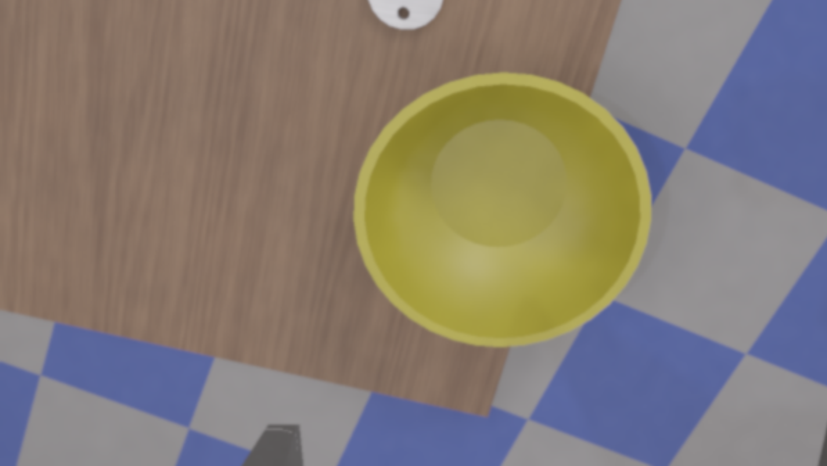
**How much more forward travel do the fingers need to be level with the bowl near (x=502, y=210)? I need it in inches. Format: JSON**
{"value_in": 5.3}

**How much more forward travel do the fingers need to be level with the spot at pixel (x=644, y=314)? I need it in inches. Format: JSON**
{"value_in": 5.4}

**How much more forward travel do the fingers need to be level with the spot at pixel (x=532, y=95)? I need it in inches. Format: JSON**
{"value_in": 4.7}

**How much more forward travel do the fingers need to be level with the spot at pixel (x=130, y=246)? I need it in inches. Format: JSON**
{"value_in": 5.6}

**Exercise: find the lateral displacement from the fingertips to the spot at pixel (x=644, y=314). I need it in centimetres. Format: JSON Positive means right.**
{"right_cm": 5.1}

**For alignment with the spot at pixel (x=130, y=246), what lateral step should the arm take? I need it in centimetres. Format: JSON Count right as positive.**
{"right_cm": -12.6}

